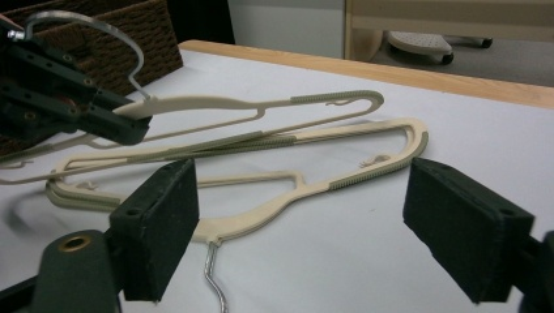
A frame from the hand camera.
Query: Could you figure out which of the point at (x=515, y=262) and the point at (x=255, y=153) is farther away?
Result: The point at (x=255, y=153), it's more distant.
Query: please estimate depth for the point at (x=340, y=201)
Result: Approximately 251 millimeters.
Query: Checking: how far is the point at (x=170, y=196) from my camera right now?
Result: Looks like 80 millimeters.
